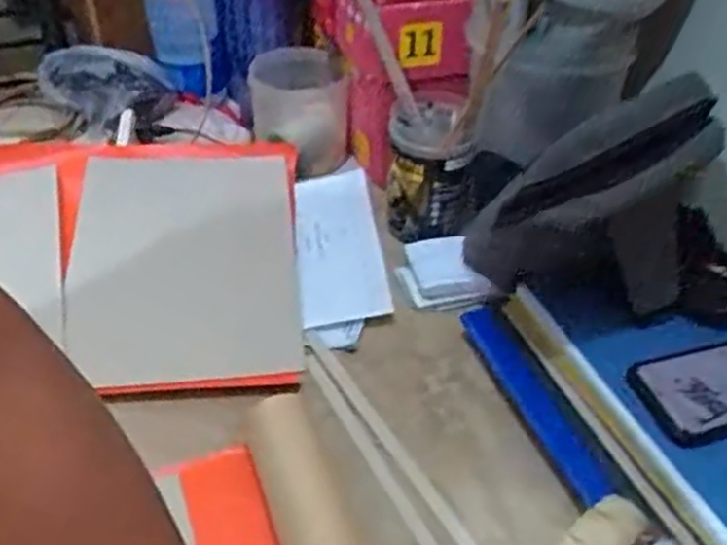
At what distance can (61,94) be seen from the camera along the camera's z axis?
97.1 cm

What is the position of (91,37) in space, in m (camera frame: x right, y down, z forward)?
(-0.358, -0.310, 1.009)

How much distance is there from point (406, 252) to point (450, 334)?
0.113 m

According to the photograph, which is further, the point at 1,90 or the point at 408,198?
the point at 1,90

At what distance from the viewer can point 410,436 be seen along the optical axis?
607 mm

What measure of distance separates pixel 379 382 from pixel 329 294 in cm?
11.0

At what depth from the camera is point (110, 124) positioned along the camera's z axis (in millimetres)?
916

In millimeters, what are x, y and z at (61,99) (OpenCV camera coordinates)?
(-383, -220, 974)

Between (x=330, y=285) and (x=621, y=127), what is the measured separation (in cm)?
30.8

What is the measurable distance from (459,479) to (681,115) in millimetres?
325

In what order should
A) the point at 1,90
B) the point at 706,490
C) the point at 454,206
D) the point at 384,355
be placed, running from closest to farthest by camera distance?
the point at 706,490 → the point at 384,355 → the point at 454,206 → the point at 1,90

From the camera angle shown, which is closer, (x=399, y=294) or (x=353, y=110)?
(x=399, y=294)

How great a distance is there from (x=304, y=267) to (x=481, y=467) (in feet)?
0.921

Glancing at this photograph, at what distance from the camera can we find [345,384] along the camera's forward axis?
651mm

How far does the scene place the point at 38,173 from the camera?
0.845 metres

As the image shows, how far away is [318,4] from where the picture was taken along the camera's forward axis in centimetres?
91.5

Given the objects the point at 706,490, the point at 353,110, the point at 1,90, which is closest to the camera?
the point at 706,490

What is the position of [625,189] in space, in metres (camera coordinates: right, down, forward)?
(0.196, -0.062, 0.550)

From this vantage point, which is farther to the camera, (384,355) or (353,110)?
(353,110)

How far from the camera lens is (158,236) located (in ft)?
2.658

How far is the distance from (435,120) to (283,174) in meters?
0.177

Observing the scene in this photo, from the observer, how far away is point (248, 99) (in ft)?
3.057

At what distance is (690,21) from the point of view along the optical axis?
0.676 meters
